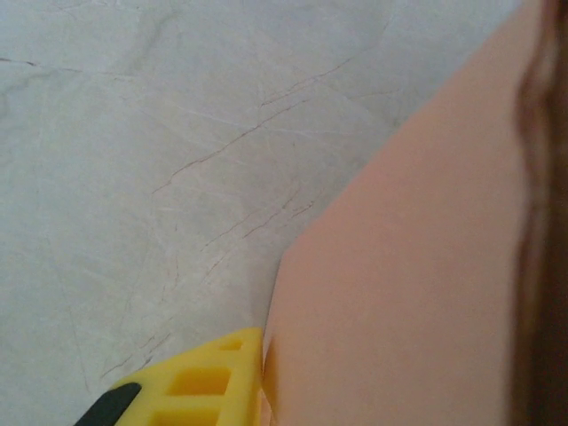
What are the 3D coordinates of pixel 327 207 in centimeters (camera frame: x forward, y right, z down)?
(12.9, 1.8, -0.3)

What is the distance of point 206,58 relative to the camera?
140 millimetres

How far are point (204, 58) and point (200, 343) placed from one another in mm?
108

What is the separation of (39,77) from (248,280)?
0.10m

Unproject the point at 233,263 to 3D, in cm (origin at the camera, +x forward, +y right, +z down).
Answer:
(11.3, -1.5, 1.6)

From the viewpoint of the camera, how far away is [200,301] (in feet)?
0.35

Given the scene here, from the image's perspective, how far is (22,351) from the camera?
3.59 inches

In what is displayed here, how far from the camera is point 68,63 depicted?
0.409ft

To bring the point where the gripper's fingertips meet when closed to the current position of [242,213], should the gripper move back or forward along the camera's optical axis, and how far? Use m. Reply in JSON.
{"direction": "forward", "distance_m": 0.027}

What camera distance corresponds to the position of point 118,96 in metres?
0.12

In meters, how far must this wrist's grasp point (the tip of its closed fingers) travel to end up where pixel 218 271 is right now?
0.03

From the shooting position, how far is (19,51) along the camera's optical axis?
0.12 m

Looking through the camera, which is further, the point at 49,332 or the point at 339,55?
the point at 339,55

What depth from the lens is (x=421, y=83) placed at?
0.544 ft

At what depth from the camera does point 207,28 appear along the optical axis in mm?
146

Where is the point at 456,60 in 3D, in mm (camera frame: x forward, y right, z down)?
(179, 92, -80)

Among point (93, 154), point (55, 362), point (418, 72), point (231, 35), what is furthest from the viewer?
point (418, 72)

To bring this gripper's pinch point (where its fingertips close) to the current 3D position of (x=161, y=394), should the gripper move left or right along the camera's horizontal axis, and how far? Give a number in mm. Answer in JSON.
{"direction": "left", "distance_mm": 21}

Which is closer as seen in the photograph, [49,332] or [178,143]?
[49,332]

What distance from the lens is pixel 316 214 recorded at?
0.13 meters

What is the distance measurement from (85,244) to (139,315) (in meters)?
0.03

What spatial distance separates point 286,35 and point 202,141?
0.07 meters

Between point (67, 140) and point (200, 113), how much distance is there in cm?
4.6

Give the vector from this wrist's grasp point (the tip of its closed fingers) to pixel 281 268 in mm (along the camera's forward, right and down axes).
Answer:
(20, 0, -18)

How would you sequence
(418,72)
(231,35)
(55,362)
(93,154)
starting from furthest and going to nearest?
1. (418,72)
2. (231,35)
3. (93,154)
4. (55,362)

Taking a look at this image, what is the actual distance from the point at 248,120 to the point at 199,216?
44mm
